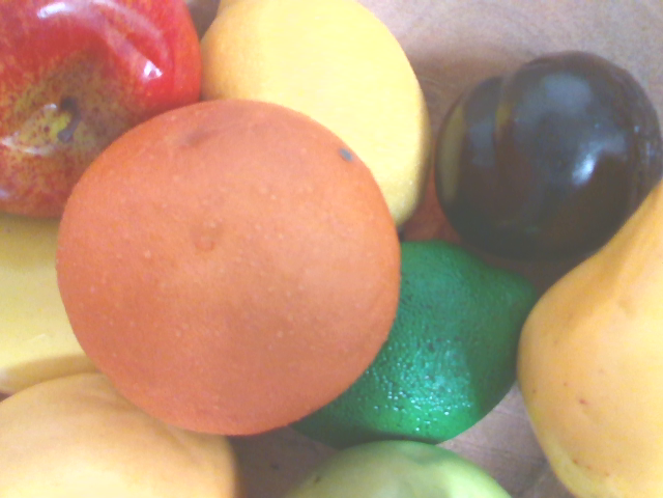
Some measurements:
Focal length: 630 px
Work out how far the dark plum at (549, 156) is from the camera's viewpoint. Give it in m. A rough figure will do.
0.16
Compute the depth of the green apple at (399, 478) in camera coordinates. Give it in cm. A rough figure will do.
15
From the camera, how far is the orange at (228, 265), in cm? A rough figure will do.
12
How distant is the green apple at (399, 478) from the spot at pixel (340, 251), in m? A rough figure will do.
0.06
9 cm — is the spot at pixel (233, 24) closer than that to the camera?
No.
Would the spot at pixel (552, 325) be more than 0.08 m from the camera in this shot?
Yes.
